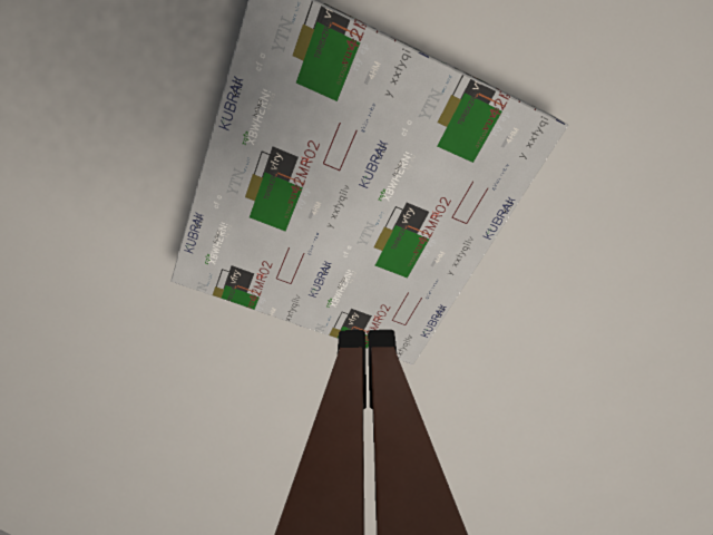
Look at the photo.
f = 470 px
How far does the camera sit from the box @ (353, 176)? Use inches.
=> 10.3 inches.
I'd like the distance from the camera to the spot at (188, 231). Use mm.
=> 280 millimeters.
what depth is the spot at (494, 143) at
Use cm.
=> 25.3 centimeters.
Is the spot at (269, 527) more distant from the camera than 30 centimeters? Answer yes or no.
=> Yes.
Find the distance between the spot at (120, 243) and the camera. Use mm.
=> 315 millimeters.
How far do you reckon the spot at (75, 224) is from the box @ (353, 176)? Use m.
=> 0.190 meters.
